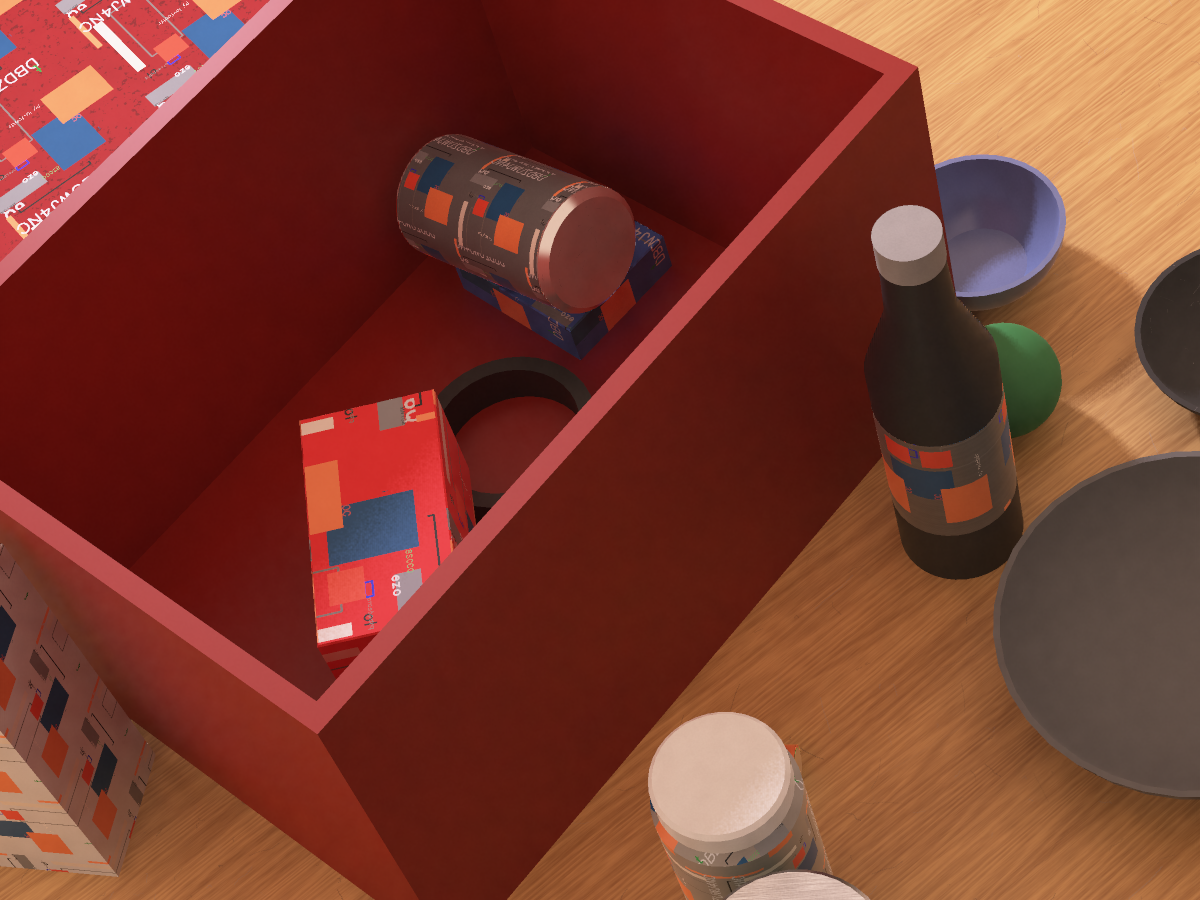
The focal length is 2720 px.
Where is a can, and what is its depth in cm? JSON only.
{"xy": [516, 222], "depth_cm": 135.6}
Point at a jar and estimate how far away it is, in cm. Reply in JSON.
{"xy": [731, 805], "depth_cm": 110.6}
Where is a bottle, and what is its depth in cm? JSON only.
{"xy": [939, 408], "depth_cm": 119.5}
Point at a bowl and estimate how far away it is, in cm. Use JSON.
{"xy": [998, 227], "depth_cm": 141.7}
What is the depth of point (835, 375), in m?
1.279
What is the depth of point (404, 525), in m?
1.274
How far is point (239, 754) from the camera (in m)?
1.229
